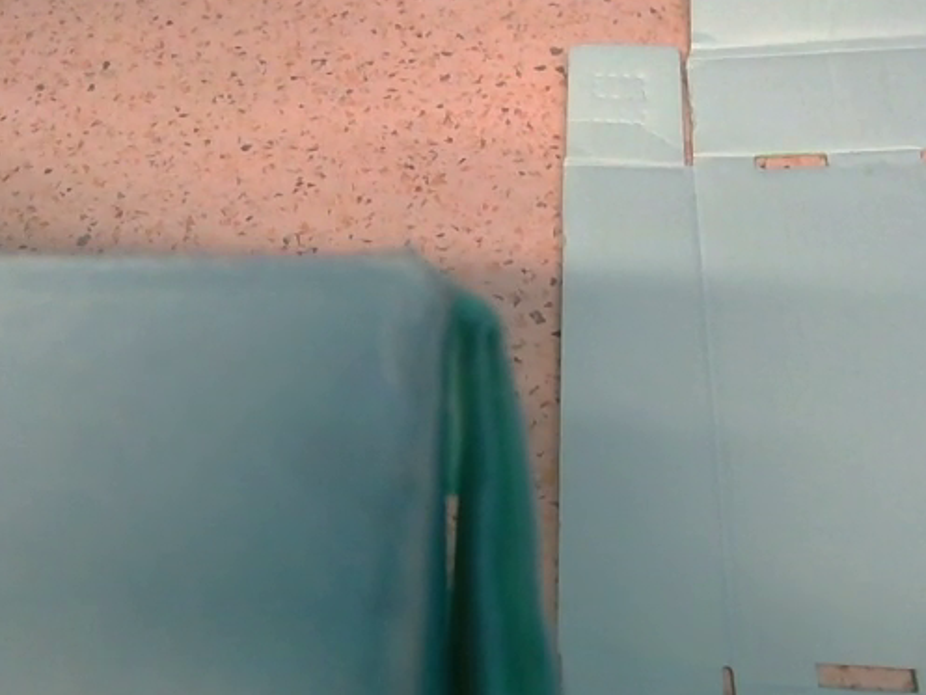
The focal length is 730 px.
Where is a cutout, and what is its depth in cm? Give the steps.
Location: (857, 677)
Opposite edges: (816, 675), (916, 681)
Apparent size = sqrt((916 - 816)**2 + (681 - 675)**2) = 100 px
Real size ~ 2.0 cm
Depth = focal length * real size / apparent size = 730 * 2.0 / 100 = 14.6 cm
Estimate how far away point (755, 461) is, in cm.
17.9
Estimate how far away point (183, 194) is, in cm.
24.4
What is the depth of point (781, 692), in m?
0.16
